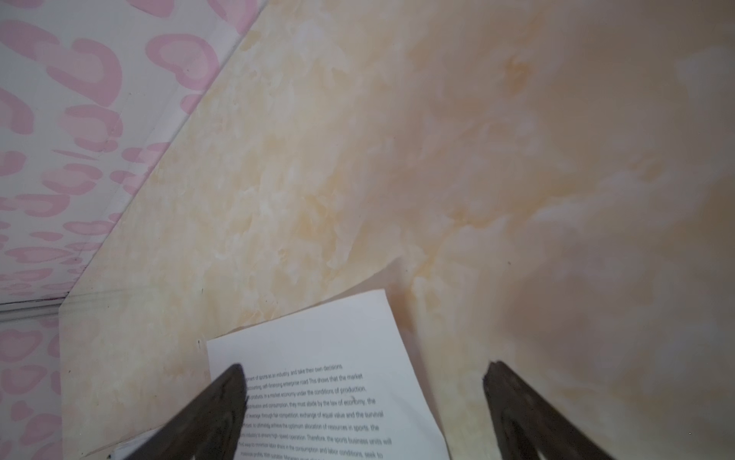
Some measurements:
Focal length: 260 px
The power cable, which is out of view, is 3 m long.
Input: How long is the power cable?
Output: 3 m long
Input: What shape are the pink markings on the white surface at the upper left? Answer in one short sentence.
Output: The pink markings are heart-shaped.
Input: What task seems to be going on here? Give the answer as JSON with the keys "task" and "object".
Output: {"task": "reaching to pick up or handle", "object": "printed paper"}
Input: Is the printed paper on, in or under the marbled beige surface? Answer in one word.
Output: On
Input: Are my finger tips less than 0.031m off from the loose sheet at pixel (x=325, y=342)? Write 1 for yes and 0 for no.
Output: 0
